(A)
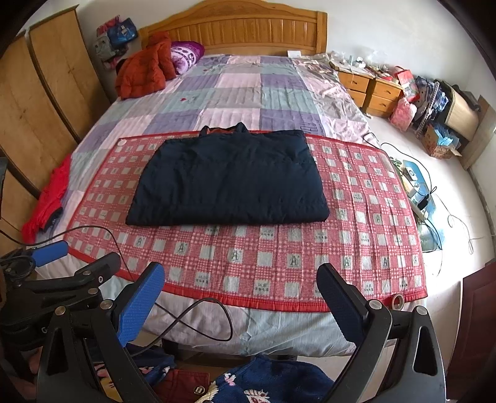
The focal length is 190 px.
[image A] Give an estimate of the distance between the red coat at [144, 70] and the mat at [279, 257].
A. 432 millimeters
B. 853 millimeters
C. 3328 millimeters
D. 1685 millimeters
D

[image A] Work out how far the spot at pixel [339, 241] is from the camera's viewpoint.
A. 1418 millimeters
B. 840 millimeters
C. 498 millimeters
C

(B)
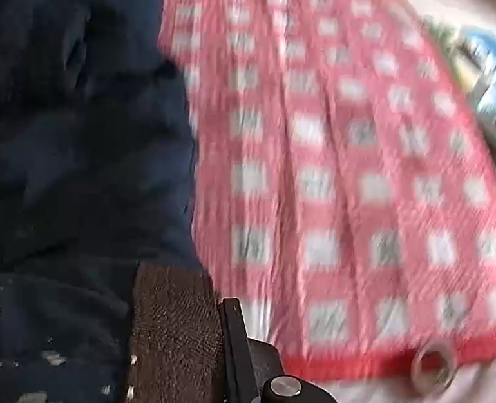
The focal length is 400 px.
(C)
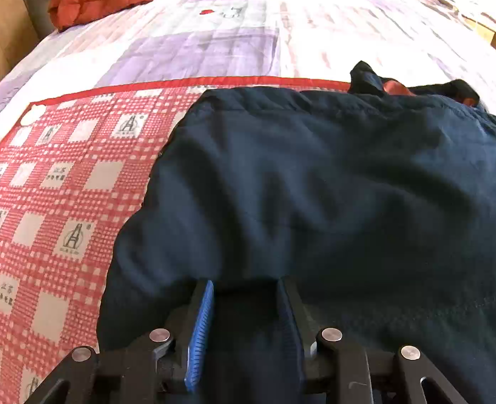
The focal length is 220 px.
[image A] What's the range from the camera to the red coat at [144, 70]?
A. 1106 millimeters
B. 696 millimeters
A

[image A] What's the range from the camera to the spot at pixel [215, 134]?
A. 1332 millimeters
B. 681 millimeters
B

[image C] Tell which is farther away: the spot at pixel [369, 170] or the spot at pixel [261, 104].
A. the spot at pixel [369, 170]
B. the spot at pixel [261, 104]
B

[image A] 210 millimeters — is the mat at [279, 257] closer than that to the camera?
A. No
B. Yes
A

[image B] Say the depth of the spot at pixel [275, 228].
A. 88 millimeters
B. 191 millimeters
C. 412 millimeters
C

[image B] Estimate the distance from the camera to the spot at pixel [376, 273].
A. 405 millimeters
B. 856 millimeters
A

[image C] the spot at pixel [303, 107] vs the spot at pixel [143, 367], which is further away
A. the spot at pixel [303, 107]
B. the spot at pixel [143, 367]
A

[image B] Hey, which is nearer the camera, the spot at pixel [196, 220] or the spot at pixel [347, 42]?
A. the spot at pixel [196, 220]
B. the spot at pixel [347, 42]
A

